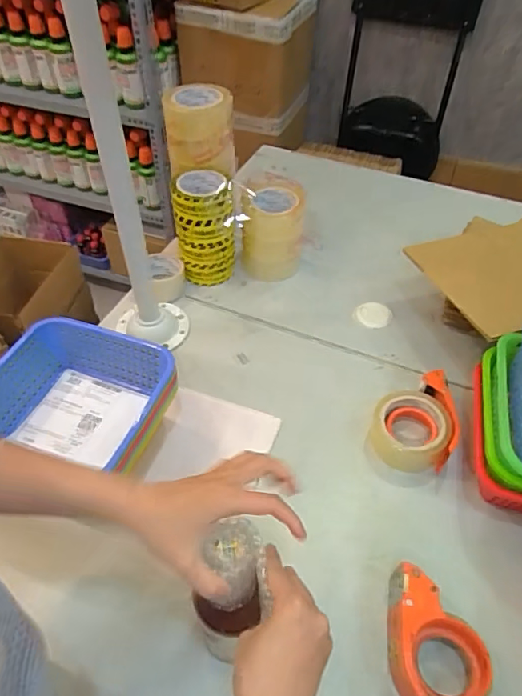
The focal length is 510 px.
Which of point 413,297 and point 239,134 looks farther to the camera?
point 239,134

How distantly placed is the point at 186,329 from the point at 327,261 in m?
0.317

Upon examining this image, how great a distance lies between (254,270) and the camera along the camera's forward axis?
97.8cm

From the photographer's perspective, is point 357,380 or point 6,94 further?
point 6,94

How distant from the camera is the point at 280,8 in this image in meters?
1.414

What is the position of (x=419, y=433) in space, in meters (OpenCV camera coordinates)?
(0.235, 0.126, 0.752)

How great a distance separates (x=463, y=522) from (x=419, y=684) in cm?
22.2

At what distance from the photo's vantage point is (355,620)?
58.7cm

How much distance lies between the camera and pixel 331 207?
1.144 meters

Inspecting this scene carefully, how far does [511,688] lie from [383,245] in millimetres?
768

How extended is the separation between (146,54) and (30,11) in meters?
0.387

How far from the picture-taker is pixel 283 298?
948 millimetres

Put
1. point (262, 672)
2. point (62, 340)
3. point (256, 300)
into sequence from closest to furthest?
point (262, 672)
point (62, 340)
point (256, 300)

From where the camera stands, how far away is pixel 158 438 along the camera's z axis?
74.9 cm

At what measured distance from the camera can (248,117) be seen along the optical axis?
4.686 feet

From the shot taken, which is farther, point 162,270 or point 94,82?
point 162,270

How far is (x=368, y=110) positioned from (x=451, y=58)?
0.261 m

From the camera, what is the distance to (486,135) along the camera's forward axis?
1.564 m

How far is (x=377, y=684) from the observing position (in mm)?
547

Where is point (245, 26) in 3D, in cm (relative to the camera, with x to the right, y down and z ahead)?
(-3.8, -78.5, 123.7)

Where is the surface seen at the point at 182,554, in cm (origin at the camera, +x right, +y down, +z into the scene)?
(-5.9, 15.8, 38.7)

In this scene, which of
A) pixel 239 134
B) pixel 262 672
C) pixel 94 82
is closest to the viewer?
pixel 262 672

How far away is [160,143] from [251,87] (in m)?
0.295
